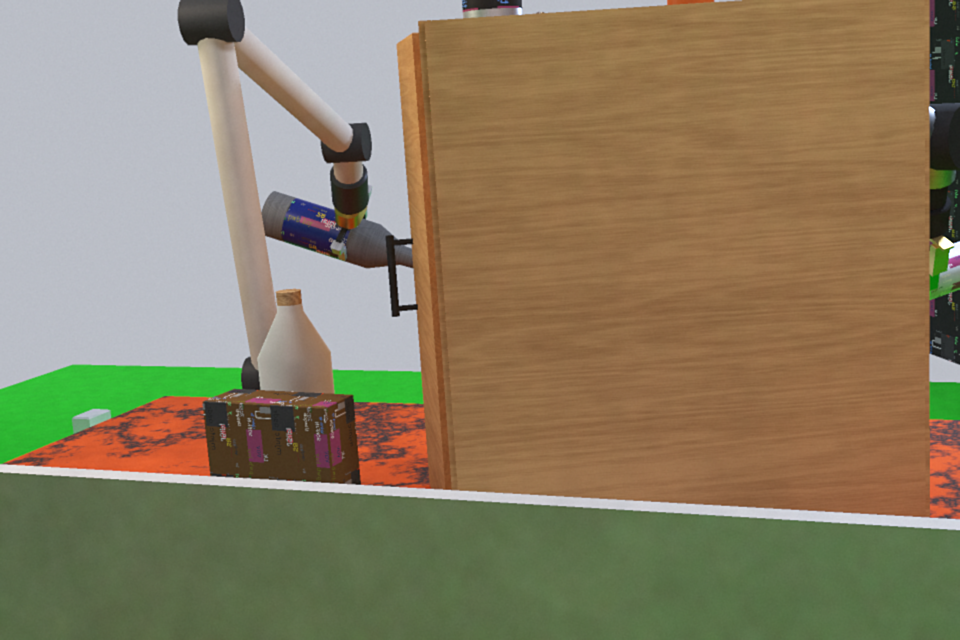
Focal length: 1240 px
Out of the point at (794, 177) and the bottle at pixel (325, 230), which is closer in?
The point at (794, 177)
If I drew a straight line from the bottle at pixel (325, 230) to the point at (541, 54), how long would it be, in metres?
Around 0.87 metres
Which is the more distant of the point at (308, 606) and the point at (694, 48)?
The point at (694, 48)
